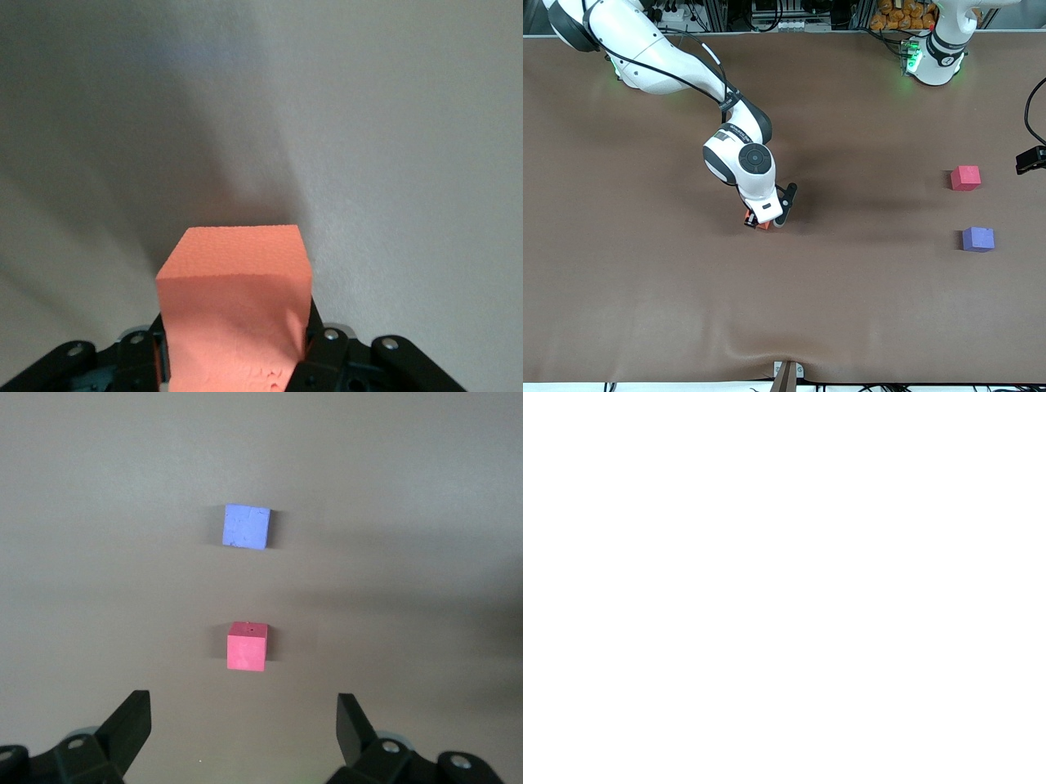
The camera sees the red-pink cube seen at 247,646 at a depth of 19.6 in.
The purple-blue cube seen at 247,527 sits 17.7 in from the camera.
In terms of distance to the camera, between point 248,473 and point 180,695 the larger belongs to point 180,695.
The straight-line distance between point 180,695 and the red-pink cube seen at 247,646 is 7.7 in.
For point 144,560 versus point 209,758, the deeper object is point 209,758.
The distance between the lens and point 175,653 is 22.6 in.
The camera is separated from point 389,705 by 22.7 in.
